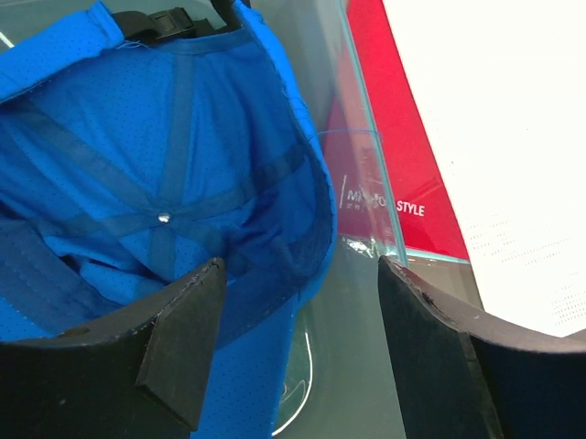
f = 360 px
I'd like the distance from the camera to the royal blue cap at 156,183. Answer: ~8 in.
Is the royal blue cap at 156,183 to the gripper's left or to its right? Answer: Left.
